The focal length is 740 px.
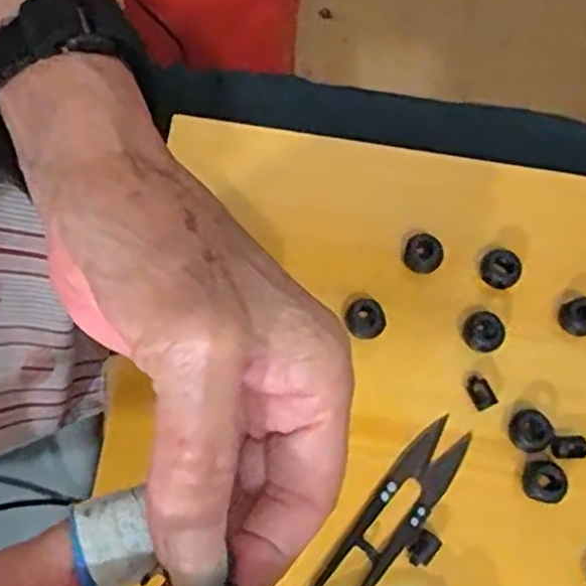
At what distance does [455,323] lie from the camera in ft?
1.104

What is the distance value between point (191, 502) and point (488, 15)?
0.982 metres

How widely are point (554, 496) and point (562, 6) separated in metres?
0.885

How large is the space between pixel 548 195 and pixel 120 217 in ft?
0.808

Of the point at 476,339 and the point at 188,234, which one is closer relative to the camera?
the point at 188,234

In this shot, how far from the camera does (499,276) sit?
0.332 meters

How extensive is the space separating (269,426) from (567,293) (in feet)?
0.647

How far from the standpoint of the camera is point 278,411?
0.637 ft

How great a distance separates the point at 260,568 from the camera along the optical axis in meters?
0.191

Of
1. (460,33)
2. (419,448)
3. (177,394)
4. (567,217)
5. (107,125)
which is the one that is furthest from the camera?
(460,33)

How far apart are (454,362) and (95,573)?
0.196 metres

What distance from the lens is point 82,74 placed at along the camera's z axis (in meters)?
0.197

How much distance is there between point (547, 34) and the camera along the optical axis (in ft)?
3.289

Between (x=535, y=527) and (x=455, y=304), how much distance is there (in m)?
0.100

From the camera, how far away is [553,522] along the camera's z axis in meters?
0.313

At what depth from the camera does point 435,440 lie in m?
0.322

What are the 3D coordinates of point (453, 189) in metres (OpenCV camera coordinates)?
(0.075, -0.048, 0.351)

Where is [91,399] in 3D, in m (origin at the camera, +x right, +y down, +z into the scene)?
(-0.112, 0.059, 0.410)

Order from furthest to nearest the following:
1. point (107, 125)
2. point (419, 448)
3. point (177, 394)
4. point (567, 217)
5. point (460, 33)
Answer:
point (460, 33), point (567, 217), point (419, 448), point (107, 125), point (177, 394)

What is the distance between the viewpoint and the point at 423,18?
3.336 feet

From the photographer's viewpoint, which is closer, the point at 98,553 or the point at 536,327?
the point at 98,553

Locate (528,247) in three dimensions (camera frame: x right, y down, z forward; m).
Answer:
(0.109, -0.021, 0.348)

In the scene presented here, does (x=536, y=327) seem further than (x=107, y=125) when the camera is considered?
Yes
